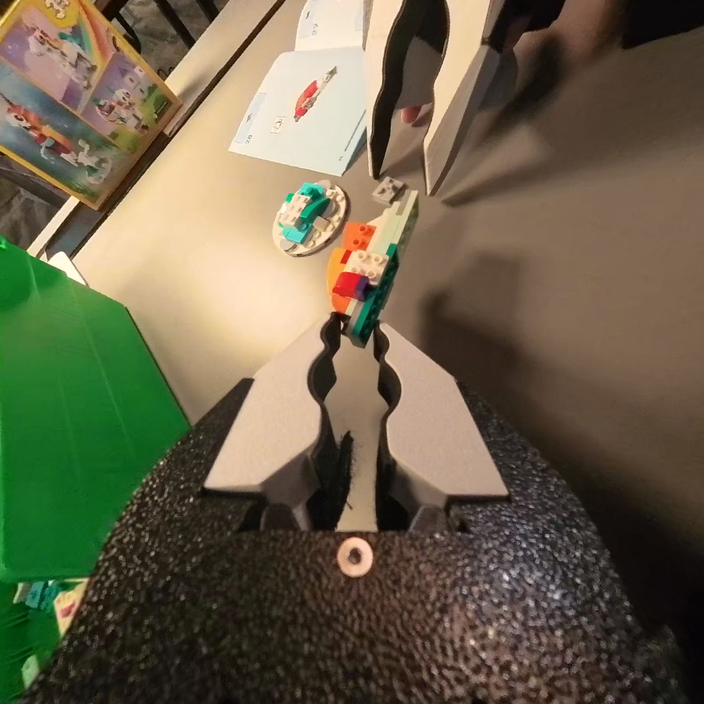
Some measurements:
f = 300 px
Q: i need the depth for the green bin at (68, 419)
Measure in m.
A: 0.13
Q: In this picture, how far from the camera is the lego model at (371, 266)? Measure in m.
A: 0.13
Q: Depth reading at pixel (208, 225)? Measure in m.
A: 0.29
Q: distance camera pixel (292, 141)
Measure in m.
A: 0.27
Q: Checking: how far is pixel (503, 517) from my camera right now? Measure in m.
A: 0.06
